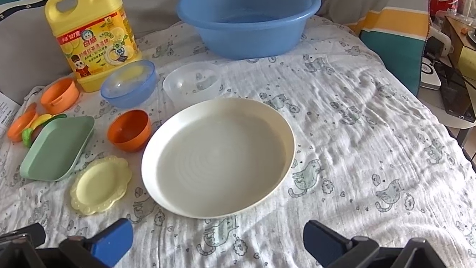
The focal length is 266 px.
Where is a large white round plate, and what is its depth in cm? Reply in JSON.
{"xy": [218, 156], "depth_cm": 33.4}
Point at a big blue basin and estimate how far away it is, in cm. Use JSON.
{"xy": [248, 13], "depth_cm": 55.8}
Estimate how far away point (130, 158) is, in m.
0.36
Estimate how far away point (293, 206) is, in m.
0.27
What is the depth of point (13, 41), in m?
0.52
